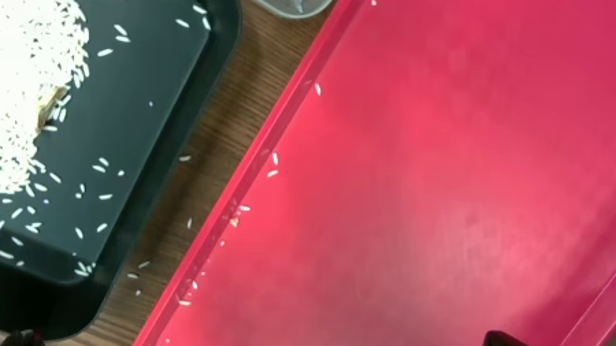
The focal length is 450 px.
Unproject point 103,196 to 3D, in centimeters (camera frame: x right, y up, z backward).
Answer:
(-10.7, -1.2, -22.2)

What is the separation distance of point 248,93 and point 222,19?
0.128 ft

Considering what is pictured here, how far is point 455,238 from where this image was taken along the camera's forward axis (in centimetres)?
29.2

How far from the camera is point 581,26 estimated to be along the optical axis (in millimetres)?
284

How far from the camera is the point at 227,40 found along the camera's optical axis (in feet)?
0.716

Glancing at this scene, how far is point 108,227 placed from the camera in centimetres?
22.7

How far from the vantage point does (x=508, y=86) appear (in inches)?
10.96

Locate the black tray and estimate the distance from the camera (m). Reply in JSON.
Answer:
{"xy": [143, 129], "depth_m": 0.222}

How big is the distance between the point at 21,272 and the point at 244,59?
16.2 cm

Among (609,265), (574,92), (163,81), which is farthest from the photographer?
(609,265)

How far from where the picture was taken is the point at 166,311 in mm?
244

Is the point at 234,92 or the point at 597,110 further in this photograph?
the point at 597,110

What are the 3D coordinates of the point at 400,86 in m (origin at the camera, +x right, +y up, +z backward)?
(0.051, 0.048, -0.258)

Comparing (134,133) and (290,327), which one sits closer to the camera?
(134,133)

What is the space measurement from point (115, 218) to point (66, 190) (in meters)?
0.028

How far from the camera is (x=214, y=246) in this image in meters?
0.246

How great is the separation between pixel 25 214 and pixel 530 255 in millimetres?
312

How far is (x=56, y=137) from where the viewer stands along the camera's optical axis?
0.210 meters
